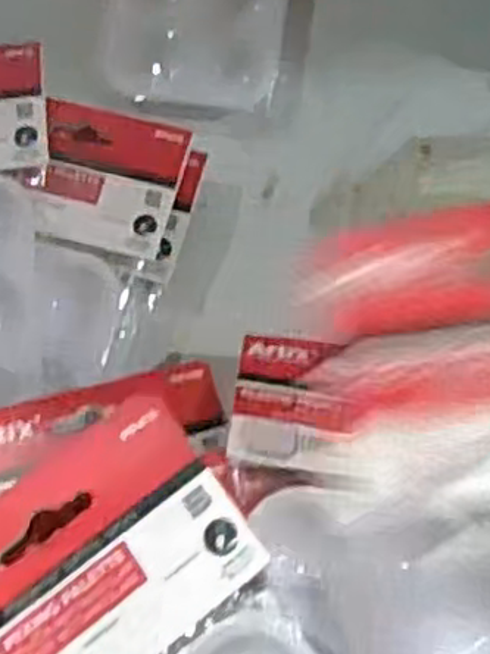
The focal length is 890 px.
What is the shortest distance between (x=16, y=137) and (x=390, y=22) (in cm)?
19.3

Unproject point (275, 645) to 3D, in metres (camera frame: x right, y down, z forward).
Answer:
(0.010, 0.092, 0.287)

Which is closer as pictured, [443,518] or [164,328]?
[443,518]

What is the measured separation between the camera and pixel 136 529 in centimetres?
29.4

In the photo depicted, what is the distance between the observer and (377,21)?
43.1cm

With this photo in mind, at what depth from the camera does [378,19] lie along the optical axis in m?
0.431

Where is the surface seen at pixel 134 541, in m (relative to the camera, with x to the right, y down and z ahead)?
(-0.034, 0.064, 0.293)

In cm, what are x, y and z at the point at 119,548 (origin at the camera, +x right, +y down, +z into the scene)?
(-3.8, 6.6, 29.3)

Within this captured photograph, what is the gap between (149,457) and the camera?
11.73 inches

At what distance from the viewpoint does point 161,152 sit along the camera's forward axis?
40.9 centimetres

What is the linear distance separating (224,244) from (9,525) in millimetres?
163

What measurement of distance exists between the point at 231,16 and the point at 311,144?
79 millimetres

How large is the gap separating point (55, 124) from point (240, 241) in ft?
0.334

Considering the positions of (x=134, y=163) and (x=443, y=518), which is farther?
(x=134, y=163)

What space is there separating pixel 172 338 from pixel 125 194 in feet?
0.225

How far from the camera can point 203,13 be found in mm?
427

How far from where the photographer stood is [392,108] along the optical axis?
42.4cm

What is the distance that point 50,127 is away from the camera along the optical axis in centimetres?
40.4

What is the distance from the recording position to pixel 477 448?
195 mm

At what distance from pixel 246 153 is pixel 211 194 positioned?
0.088 ft
